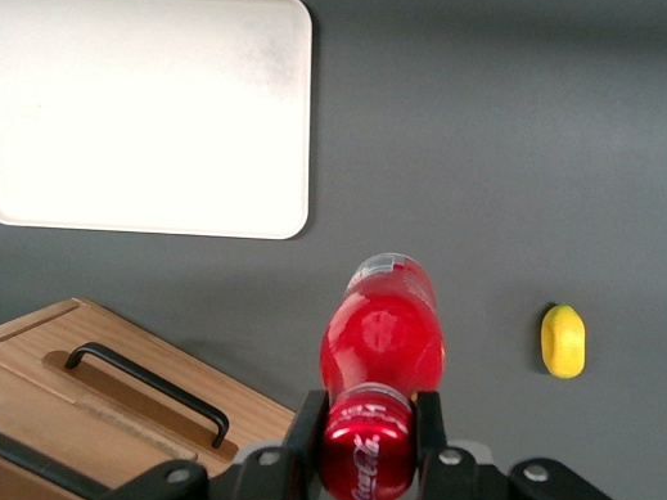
Which direction, left or right, would the lemon at pixel (563, 327) need to go to end up on the other side of the red bottle at pixel (383, 348) as seen by the camera?
left
Supposing the image were spun a quarter turn twice, would the lemon at pixel (563, 327) lie to the right or left of the red bottle at pixel (383, 348)?
left
Using a camera frame where z increases straight out from the lens, is the z value of the lemon at pixel (563, 327) smaller than that of the red bottle at pixel (383, 348)?
no
